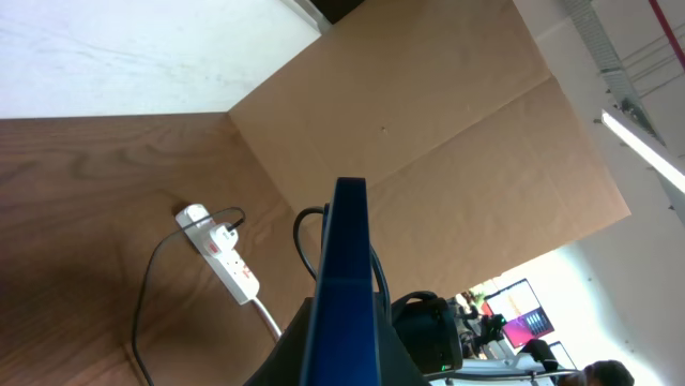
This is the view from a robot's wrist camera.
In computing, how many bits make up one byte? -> Eight bits
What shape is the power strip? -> It is a long, narrow rectangular bar.
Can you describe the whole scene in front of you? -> A white power strip with a plug and a dark cable lies on a brown wood-grain surface, next to a large sheet of brown cardboard. A dark blue pointed part of the gripper rises from the bottom centre, with black cables behind it. In the background on the right there are lit screens, dark-haired heads and a bright ceiling light.
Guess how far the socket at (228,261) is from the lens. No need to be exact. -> 64 cm, roughly.
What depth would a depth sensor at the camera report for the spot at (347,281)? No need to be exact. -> Its depth is about 8 cm.
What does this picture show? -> It shows a tilted view of a white power strip on a brown wood-grain surface, with a large cardboard panel beside it and a room in the background.
